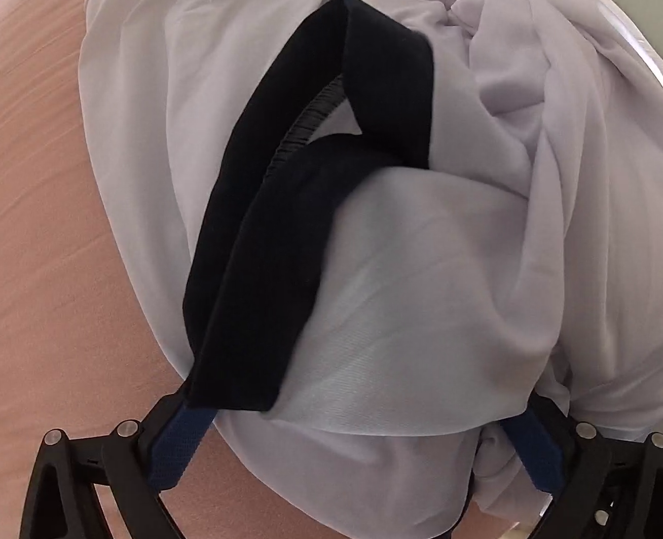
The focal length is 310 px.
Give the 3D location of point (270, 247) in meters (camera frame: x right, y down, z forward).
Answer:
(-0.016, -0.005, 0.077)

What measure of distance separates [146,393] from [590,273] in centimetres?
18.4

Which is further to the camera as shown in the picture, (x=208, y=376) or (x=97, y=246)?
(x=97, y=246)

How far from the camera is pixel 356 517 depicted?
0.308 ft

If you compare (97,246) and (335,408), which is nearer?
(335,408)

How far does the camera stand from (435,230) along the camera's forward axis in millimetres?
68

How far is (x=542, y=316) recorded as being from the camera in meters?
0.06

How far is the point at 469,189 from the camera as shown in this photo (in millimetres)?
69

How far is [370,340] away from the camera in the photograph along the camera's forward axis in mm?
73

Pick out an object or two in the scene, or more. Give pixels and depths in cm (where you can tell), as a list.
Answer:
- pink bed sheet (21, 239)
- white garment (410, 289): 7.0 cm
- dark navy collar band (269, 249)

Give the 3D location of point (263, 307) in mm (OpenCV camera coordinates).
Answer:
(-18, 10, 80)

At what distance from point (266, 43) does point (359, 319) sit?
13.3cm

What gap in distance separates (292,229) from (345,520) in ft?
0.37

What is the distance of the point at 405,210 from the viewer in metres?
0.07

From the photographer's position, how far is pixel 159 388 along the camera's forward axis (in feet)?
0.40

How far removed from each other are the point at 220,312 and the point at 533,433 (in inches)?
3.85

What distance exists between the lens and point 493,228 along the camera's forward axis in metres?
0.07
